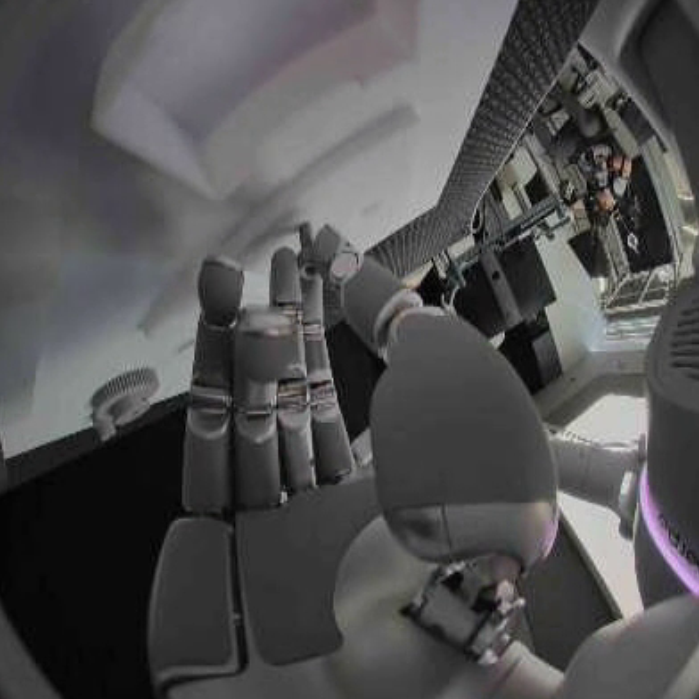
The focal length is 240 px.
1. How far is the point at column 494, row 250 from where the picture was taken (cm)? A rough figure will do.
103 cm.
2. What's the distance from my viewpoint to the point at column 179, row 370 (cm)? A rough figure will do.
20 cm.
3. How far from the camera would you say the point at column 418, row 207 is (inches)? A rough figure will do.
9 in.
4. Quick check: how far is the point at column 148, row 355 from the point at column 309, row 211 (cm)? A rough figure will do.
14 cm.
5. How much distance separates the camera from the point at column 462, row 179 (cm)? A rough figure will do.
21 cm.
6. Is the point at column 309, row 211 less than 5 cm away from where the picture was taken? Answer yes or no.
No.
